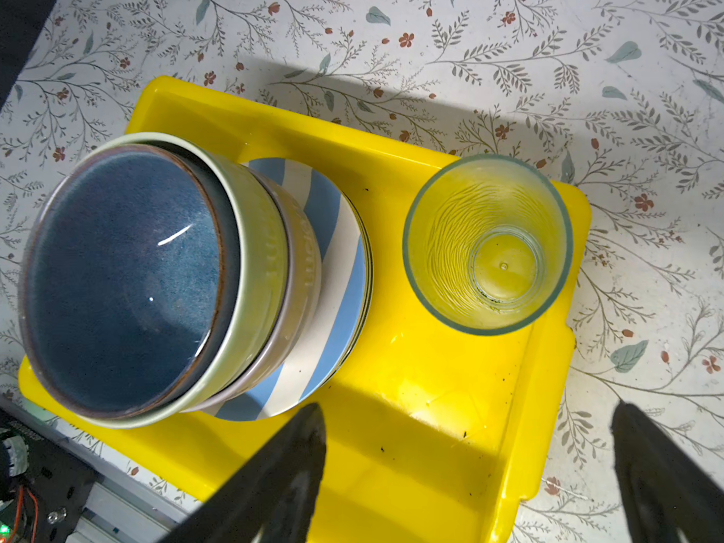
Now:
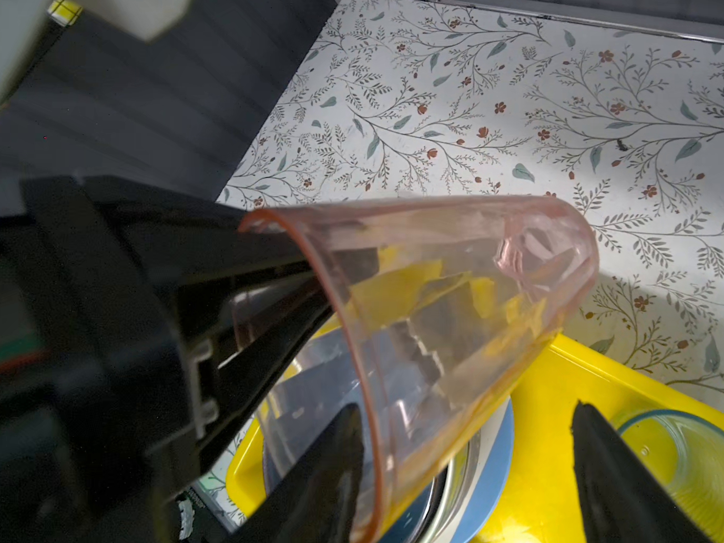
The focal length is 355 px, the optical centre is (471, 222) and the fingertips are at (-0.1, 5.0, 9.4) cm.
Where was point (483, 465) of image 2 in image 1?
[342, 295]
